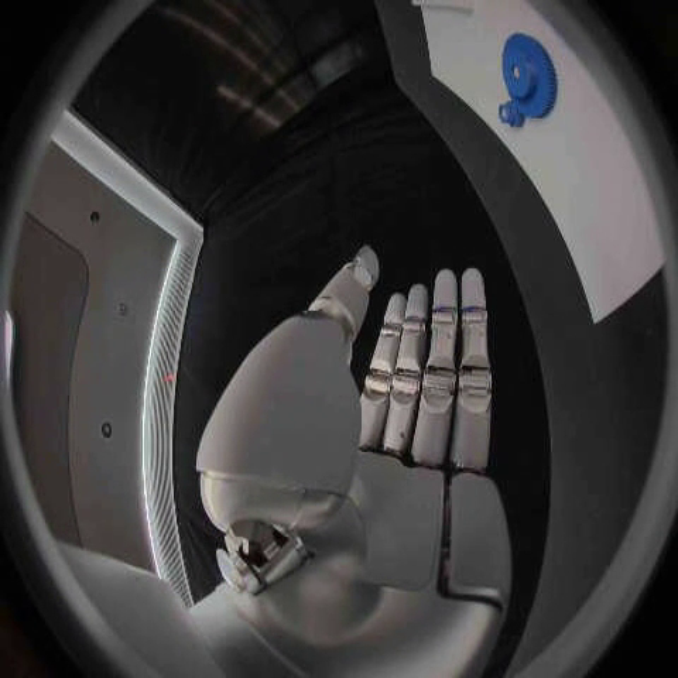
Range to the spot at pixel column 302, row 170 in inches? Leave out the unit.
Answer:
38.8
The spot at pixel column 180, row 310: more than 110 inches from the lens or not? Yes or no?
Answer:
No.
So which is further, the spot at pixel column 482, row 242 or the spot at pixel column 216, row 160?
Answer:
spot at pixel column 216, row 160
